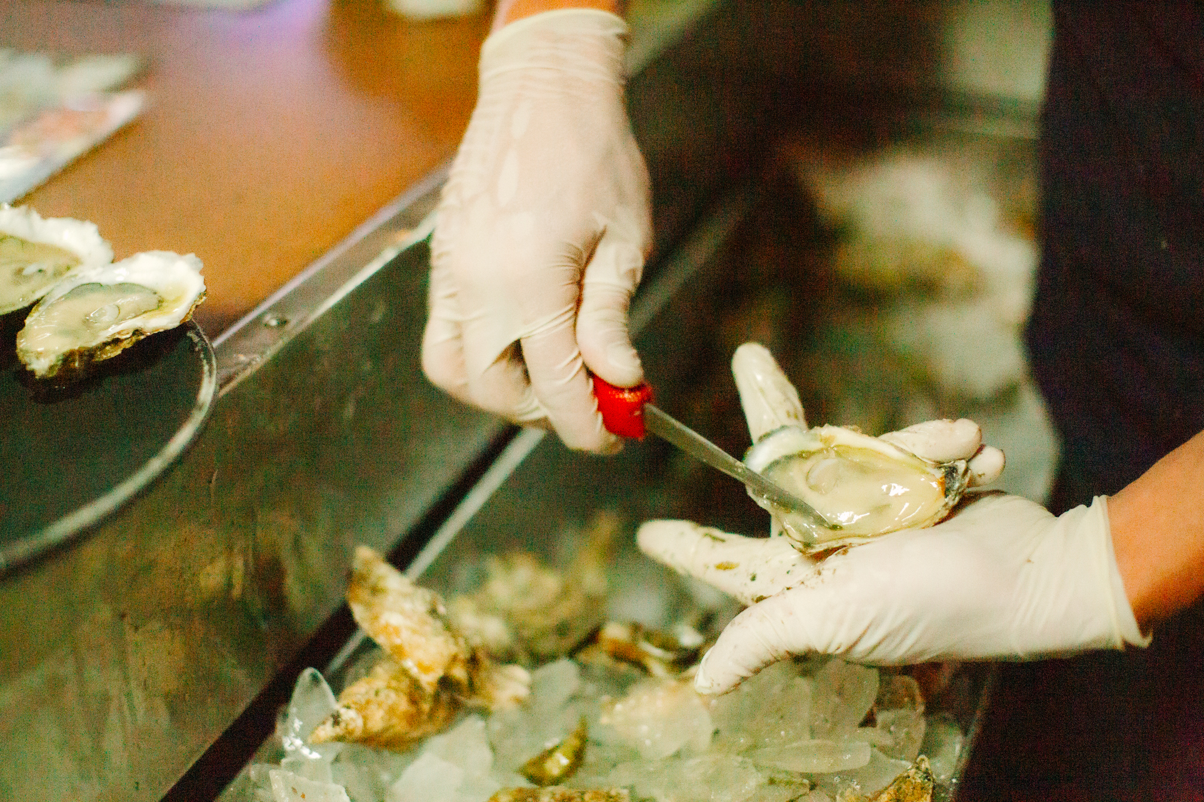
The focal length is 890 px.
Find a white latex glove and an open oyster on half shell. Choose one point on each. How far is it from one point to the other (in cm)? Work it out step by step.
White latex glove: at (905, 571), depth ≈ 30.4 cm
Open oyster on half shell: at (853, 463), depth ≈ 34.4 cm
Gap in the image plane ≈ 3.5 cm
Depth gap = 34.4 − 30.4 = 4.0 cm
Distance = √(gap in the image plane² + depth gap²) = √(3.5² + 4.0²) = 5.3 cm
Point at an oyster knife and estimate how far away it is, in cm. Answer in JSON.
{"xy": [664, 426], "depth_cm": 36.2}
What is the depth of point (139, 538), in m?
0.302
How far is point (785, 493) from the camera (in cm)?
34.1
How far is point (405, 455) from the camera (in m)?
0.455
